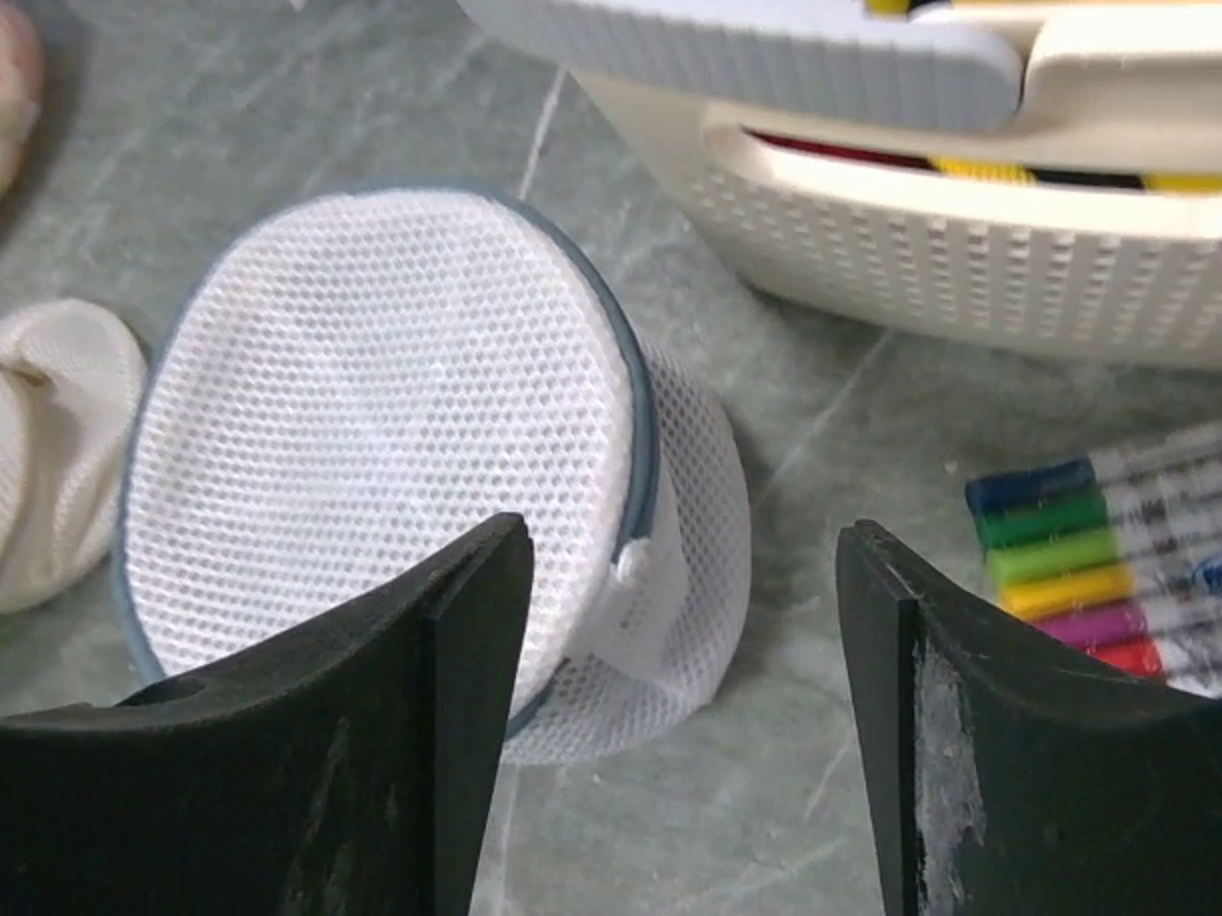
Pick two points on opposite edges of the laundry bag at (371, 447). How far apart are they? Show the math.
Physical size ~ 18.7 cm
Edges: (147, 397), (746, 532)
Size in pixels = sqrt((746 - 147)**2 + (532 - 397)**2) = 614 px
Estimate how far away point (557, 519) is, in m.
0.203
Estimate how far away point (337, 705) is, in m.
0.075
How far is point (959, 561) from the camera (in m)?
0.302
